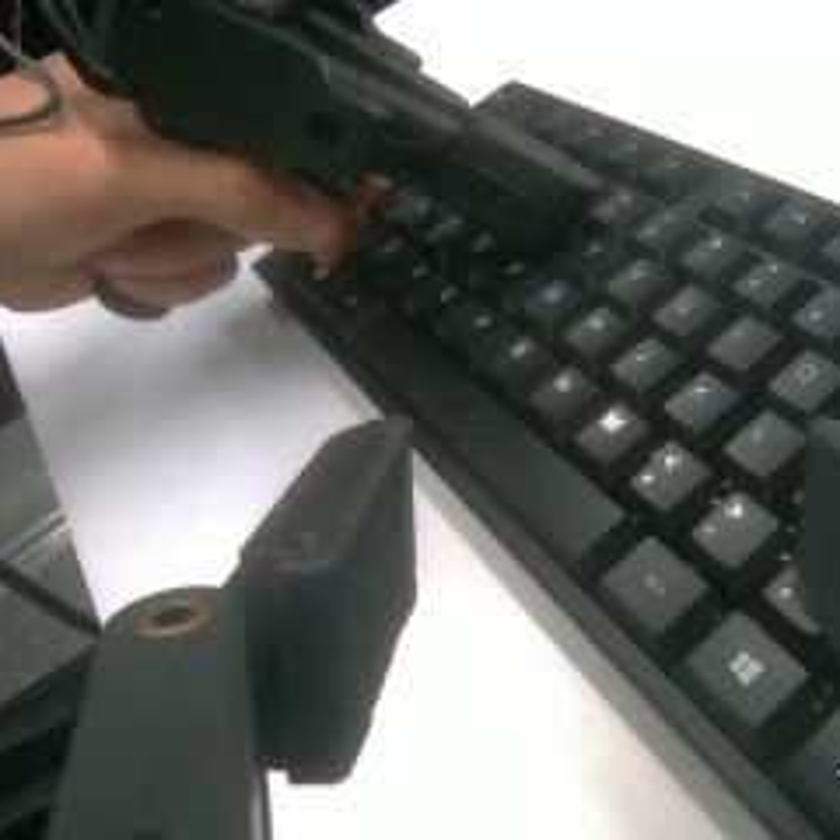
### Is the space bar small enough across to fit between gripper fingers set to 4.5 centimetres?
Yes.

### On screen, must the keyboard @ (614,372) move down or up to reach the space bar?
Down.

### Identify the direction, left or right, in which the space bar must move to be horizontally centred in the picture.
Left.

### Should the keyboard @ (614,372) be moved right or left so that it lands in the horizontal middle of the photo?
Left.

